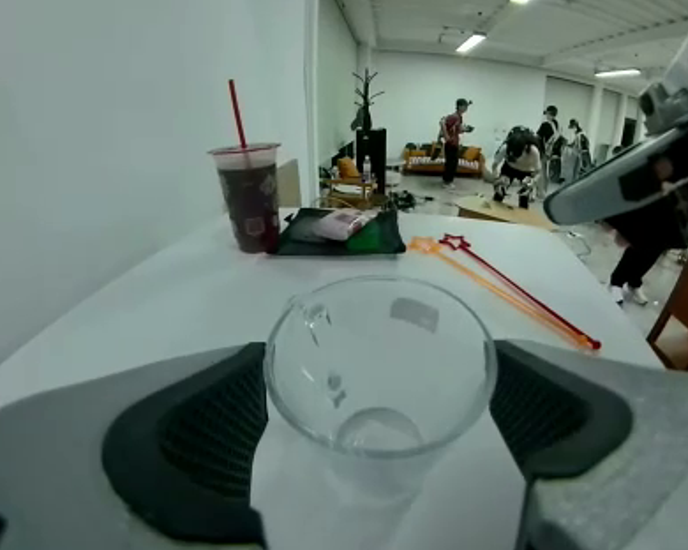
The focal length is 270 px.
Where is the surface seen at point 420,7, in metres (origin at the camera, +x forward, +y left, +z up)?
(2.416, -0.964, 3.653)

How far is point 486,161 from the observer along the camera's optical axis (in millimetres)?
4272

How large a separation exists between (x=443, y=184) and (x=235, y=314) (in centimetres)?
480.2

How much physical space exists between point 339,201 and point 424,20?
364.1cm

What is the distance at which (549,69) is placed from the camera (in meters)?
3.191

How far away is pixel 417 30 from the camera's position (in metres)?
3.184

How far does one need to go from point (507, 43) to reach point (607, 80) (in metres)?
2.545

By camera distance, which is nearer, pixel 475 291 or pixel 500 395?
pixel 500 395

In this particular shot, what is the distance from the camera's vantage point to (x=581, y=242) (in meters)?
2.381

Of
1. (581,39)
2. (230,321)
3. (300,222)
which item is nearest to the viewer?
(230,321)

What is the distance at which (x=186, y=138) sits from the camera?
542 mm

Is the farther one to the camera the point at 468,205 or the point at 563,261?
the point at 468,205

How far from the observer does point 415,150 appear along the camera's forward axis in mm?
4477

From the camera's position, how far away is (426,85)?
12.762 ft

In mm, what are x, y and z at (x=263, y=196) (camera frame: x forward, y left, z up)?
(323, 103, 96)

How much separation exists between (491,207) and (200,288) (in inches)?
101.75

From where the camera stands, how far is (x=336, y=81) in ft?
8.692

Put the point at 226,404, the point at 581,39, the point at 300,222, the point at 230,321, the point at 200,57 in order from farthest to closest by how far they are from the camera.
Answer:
the point at 581,39 > the point at 200,57 > the point at 300,222 > the point at 230,321 > the point at 226,404

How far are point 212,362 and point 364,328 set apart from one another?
2.62 inches

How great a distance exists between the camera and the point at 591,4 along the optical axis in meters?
1.212

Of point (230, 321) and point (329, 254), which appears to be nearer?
point (230, 321)

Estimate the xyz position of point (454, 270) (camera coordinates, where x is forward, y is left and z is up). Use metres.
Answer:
(0.301, -0.130, 0.002)

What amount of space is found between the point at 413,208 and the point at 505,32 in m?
3.379
